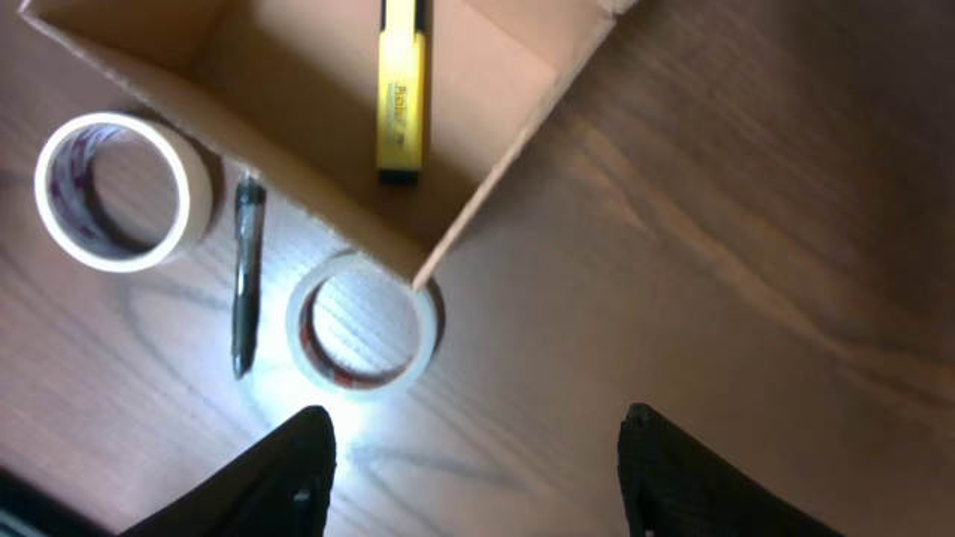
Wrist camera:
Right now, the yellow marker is 22 cm from the gripper tips.
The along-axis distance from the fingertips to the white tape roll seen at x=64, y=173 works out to 21 cm.
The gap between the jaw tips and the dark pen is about 25 cm.
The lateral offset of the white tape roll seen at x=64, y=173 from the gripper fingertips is 24 cm to the left.
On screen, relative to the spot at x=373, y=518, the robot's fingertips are higher.
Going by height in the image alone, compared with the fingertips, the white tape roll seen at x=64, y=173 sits higher.
